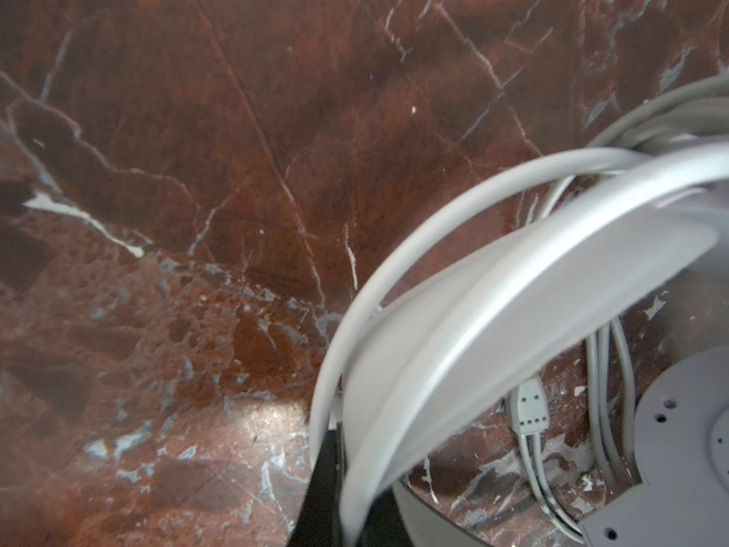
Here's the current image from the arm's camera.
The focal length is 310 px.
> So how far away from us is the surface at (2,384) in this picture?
7.6 cm
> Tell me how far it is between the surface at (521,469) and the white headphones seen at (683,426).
6.6 cm
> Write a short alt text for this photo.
A curved white object and pale cables over a reddish-brown marbled surface.
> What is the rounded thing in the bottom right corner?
It is a pale grey, rounded flat piece with small dark holes in it, only partly in view.
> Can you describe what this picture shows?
A close-up view looks down on a reddish-brown stone-like surface with pale veins, with curved white bands, light-coloured cables and a pale rounded piece with small dark holes on the right side.
